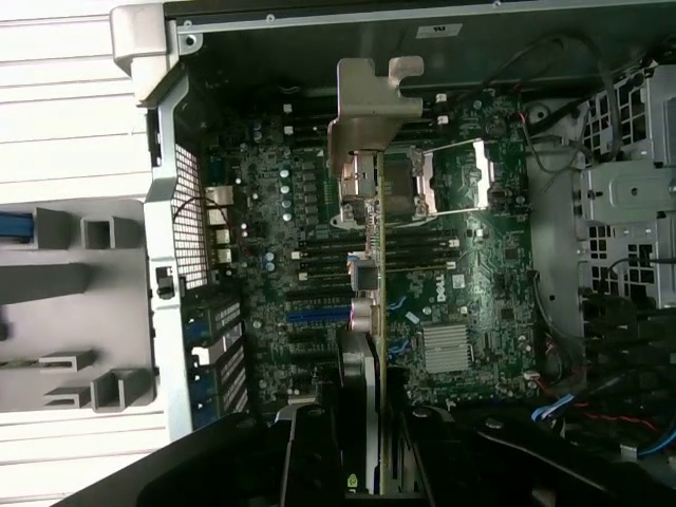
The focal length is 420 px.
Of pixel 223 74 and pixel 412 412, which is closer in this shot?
pixel 412 412

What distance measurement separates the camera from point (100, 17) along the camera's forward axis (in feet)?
1.346

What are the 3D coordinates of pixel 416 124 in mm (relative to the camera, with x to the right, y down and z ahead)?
(76, -128, 396)

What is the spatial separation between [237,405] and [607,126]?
16.25 inches

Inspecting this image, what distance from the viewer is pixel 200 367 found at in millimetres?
293

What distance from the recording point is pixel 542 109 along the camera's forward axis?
417 mm

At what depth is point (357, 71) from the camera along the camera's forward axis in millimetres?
125

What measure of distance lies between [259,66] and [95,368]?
330 millimetres

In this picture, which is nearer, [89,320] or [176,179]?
[176,179]

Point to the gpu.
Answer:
(359, 179)

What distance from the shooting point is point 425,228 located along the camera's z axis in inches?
15.76

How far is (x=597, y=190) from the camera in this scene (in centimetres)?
32.4

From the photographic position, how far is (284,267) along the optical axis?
0.399 m

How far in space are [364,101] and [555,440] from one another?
0.101 meters

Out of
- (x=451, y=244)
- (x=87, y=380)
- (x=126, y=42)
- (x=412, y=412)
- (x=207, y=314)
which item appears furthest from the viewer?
(x=87, y=380)

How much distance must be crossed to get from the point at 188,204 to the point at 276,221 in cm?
9.2

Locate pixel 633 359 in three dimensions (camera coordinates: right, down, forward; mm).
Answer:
(240, 82, 333)

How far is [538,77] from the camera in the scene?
37.7 centimetres
